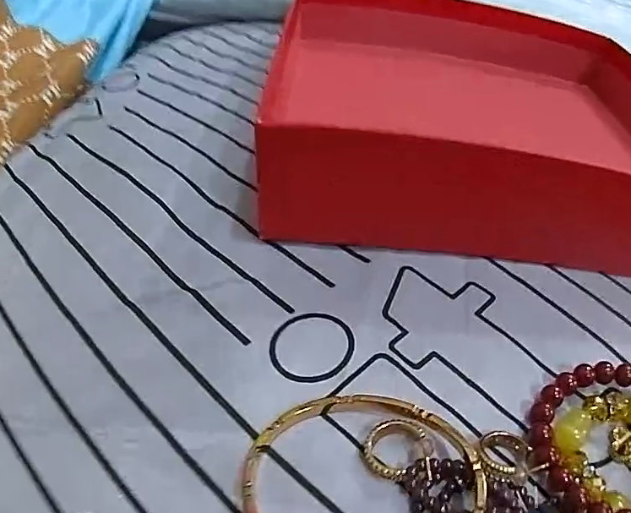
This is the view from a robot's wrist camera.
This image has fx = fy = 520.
### Which of pixel column 381, row 439 or pixel column 177, row 336 is the shorter distance from the camera?
pixel column 381, row 439

### closer to camera: pixel column 583, row 242 or pixel column 527, row 382?
pixel column 527, row 382

### How far from the camera would you say pixel column 457, row 490 is in millimetres?
124

### Distance of pixel column 177, row 336 relative to pixel column 317, row 270 in millimetres?
54

### How far into the scene is pixel column 317, row 270, counting from the camera in millimetres?
184

### What's the camera's distance to pixel column 15, row 202 in millimetres?
208

